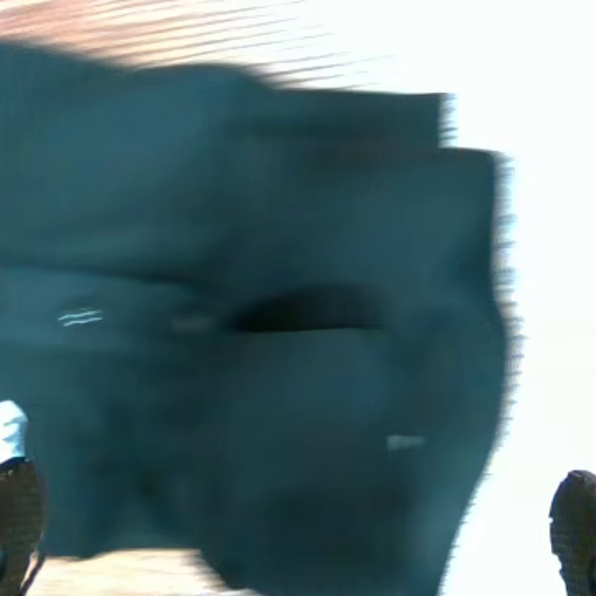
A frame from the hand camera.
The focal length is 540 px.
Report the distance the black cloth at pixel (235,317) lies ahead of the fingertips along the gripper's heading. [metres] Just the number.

0.140

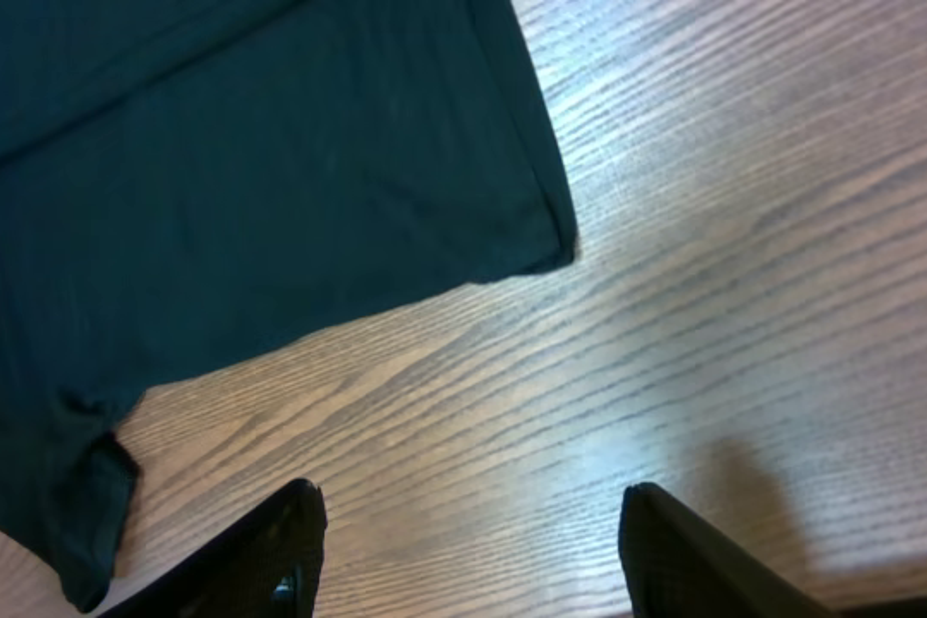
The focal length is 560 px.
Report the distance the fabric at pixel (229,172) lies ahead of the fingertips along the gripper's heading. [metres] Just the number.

0.241

